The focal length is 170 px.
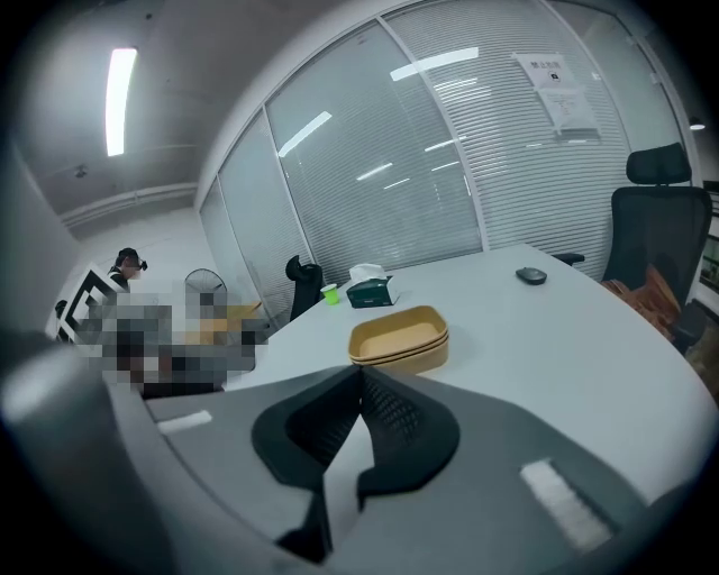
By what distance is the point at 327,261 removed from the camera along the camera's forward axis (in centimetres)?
119.1

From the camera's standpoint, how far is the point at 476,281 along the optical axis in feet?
1.515

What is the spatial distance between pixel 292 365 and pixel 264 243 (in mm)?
1432

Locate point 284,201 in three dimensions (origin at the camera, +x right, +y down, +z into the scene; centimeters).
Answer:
(-59.8, -64.2, 116.1)

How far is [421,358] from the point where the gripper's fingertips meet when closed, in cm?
17.0

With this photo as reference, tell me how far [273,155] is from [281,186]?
283 mm

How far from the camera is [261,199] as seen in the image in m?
1.264

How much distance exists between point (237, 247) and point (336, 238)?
145.7 cm

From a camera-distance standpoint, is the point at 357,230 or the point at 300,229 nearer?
the point at 357,230

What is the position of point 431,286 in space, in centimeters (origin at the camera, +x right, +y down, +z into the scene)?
(23.5, 0.6, 55.2)

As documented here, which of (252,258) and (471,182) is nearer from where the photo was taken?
(471,182)

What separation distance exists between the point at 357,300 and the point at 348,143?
902mm

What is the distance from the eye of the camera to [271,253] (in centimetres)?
144.5

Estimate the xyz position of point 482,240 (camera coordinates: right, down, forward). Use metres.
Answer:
(0.576, -0.213, 0.706)

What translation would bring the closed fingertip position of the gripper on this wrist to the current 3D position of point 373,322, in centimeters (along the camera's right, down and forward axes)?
(2.9, 2.5, 23.8)

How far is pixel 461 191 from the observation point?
2.230 ft

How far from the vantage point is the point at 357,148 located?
2.637 feet

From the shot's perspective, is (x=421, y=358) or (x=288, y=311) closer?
(x=421, y=358)

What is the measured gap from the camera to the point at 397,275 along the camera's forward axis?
83.5 cm

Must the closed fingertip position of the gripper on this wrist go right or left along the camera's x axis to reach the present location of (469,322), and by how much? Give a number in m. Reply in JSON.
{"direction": "right", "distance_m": 0.225}

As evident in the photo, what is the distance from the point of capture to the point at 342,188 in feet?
3.079

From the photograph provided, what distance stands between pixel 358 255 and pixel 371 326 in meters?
0.770

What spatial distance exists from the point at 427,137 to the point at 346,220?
63.9cm

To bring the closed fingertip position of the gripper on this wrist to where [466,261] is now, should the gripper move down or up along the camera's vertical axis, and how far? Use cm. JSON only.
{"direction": "up", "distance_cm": 15.8}

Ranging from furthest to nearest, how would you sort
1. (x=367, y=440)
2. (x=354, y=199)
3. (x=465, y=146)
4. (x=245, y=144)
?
(x=245, y=144) > (x=354, y=199) > (x=465, y=146) > (x=367, y=440)

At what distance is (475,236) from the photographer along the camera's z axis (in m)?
0.726

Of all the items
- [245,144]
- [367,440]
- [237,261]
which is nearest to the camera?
[367,440]
